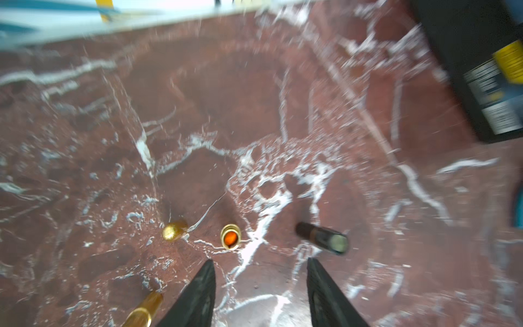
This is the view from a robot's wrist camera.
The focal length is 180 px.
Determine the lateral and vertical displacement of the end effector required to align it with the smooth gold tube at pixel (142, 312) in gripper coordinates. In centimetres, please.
10.3cm to the left, 9.1cm down
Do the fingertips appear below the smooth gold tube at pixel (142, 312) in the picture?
no
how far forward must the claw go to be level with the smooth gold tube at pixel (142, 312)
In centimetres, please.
2.4cm
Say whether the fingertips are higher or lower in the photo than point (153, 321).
higher
